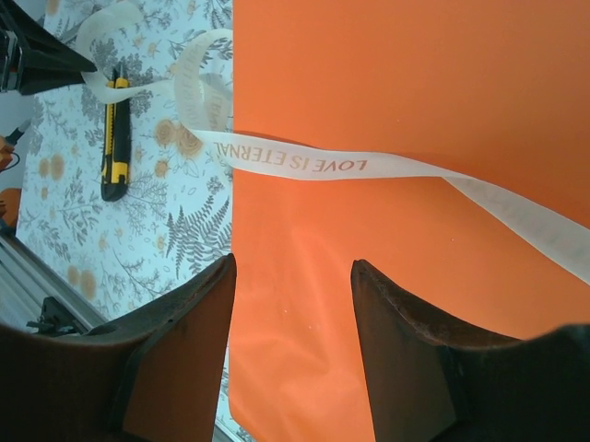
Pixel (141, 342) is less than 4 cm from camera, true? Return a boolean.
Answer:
false
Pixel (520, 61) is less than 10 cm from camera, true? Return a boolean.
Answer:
false
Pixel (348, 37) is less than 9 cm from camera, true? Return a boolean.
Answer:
false
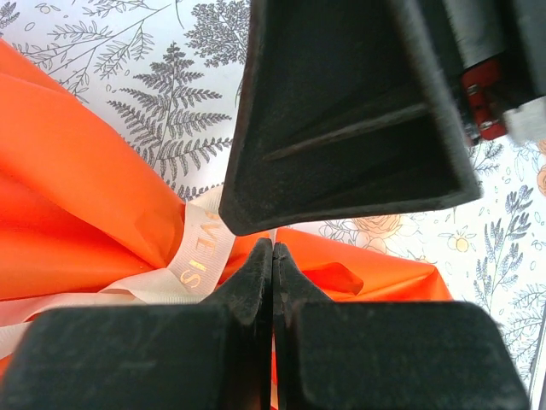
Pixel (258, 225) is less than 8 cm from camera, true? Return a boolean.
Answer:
false
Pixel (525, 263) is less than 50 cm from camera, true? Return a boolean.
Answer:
true
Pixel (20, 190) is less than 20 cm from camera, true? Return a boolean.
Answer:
true
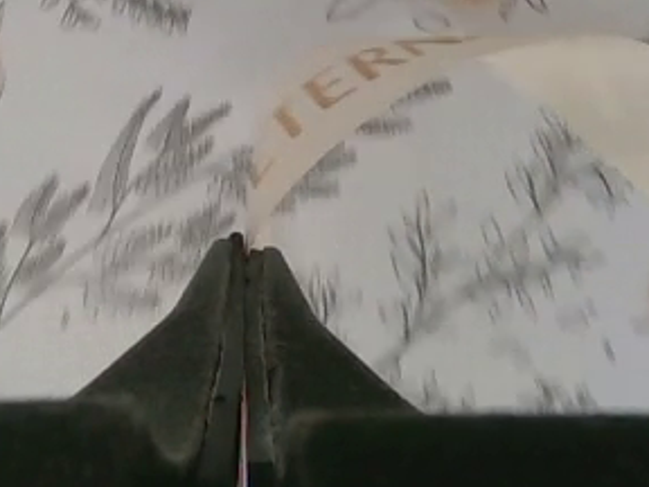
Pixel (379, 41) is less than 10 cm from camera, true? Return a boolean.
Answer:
false
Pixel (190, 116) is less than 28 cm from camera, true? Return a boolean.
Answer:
true
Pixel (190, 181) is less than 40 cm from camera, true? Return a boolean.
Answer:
true
